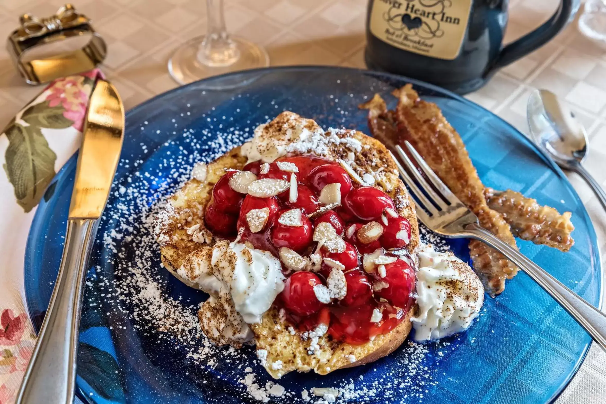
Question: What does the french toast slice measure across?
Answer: approx. 104 millimetres

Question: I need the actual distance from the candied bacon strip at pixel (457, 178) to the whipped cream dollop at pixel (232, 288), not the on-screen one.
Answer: approx. 128 millimetres

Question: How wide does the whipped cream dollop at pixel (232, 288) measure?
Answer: approx. 41 millimetres

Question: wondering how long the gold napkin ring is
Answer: approx. 53 millimetres

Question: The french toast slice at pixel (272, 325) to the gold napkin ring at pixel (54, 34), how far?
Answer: approx. 225 millimetres

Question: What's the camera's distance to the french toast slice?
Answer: approx. 328 millimetres

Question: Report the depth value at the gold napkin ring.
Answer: approx. 451 millimetres

